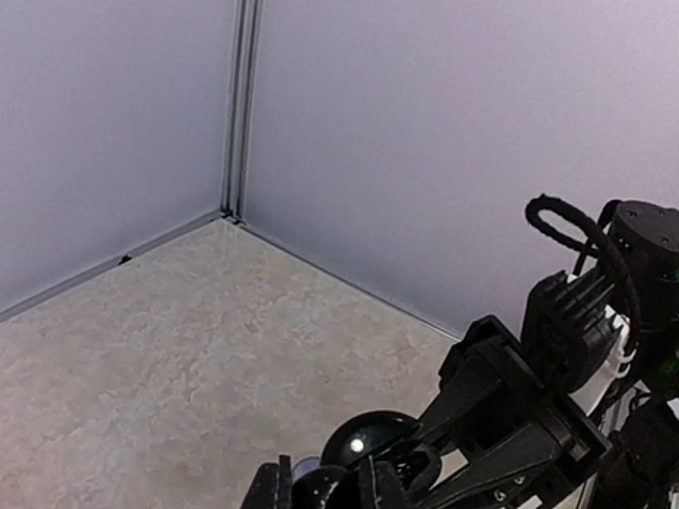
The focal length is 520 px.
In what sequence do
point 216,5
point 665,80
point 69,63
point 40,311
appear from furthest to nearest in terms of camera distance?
point 216,5
point 40,311
point 69,63
point 665,80

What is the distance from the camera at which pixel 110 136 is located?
0.672 metres

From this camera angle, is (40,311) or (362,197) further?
(362,197)

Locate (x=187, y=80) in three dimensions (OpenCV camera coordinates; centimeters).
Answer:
(-23.8, -27.1, 75.2)

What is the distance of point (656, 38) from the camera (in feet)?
1.603

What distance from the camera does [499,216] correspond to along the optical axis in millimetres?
693

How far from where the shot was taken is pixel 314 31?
2.433 feet

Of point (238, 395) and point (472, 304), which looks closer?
point (238, 395)

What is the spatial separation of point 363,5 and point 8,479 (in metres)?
0.743

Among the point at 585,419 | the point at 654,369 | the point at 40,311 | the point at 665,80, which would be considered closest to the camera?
the point at 585,419

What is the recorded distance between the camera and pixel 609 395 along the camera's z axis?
0.773 ft

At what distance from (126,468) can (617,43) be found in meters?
0.721

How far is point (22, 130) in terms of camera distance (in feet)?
1.795

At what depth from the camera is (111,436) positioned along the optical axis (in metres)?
0.487

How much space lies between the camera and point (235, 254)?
81.8 centimetres

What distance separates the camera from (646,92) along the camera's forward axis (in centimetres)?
52.0

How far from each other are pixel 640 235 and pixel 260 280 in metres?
0.605

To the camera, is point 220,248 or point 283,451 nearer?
point 283,451

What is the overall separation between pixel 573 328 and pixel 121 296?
2.113ft

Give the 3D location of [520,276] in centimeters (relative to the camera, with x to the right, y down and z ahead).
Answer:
(25.9, 3.3, 70.6)

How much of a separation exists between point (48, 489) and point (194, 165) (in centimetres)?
58.3

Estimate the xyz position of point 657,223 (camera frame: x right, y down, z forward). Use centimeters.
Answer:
(17.3, -1.5, 24.3)

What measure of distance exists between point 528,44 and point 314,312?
46.3 centimetres
